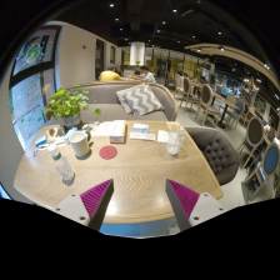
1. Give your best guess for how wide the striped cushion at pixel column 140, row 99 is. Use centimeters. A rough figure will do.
about 48 cm
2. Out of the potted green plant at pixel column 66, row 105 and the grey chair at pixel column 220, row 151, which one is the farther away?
the grey chair
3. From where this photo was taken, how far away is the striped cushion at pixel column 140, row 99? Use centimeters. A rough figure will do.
about 129 cm
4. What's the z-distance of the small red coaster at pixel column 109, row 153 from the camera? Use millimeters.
about 504 mm
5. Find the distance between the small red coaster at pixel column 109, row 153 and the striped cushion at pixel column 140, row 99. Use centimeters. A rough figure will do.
about 98 cm
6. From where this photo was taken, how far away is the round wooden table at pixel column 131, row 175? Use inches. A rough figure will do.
about 16 in
